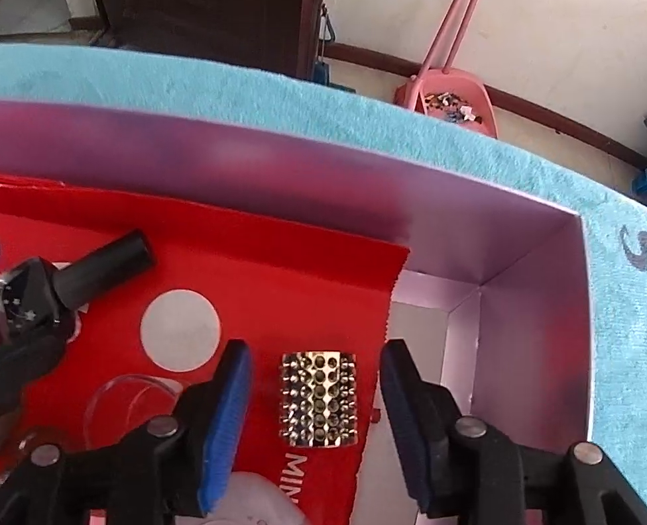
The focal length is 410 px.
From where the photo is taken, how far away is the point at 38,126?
110 mm

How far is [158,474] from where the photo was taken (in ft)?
0.21

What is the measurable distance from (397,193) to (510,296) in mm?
62

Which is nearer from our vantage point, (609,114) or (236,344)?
(236,344)

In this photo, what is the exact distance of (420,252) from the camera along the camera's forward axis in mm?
147

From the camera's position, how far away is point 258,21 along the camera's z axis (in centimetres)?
79.7

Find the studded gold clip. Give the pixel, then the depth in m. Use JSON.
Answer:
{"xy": [321, 397], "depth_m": 0.119}

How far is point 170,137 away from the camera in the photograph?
109mm

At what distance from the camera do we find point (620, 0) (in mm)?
665

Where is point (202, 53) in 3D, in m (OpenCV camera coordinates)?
(-0.338, -0.587, 0.997)

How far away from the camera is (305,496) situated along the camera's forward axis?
12.8 centimetres

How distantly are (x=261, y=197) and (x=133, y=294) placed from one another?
0.07 m

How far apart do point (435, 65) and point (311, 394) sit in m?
1.18

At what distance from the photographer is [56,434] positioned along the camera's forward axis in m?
0.11

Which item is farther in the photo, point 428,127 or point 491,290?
point 428,127

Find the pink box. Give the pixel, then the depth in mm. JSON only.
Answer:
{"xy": [531, 245], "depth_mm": 124}

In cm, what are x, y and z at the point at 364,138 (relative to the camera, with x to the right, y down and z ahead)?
(2.0, -6.0, 19.0)

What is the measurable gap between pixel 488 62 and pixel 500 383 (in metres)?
1.18

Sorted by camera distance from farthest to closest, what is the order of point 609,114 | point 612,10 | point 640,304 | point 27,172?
point 609,114
point 612,10
point 640,304
point 27,172
